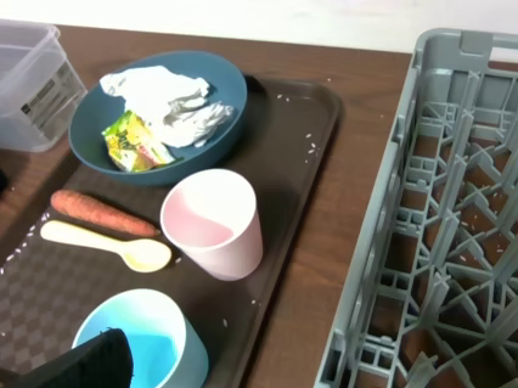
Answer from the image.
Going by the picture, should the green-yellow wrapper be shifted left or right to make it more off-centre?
left
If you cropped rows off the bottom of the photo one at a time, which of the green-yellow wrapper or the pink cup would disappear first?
the pink cup
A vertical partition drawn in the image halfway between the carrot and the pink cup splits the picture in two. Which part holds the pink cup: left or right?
right
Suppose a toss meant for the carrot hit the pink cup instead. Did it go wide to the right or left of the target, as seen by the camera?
right
